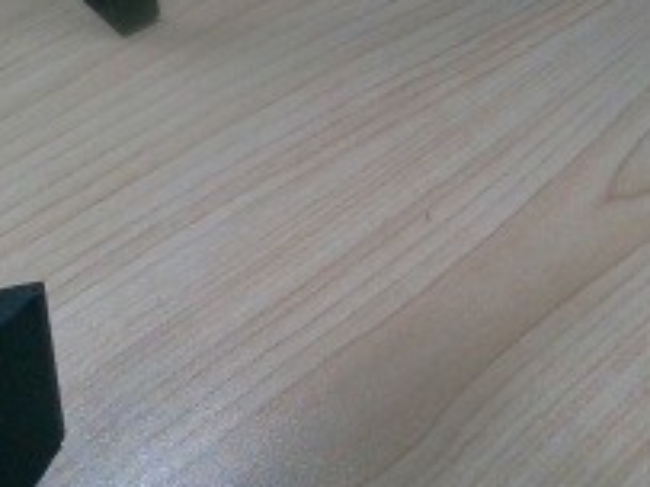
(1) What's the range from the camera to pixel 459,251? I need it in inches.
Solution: 7.5 in
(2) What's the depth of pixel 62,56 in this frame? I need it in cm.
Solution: 25.2 cm
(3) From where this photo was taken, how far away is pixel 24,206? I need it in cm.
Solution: 20.6 cm
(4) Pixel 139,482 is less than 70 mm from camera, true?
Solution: no
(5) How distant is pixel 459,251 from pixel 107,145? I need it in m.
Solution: 0.115 m
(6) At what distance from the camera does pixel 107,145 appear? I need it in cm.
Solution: 22.1 cm
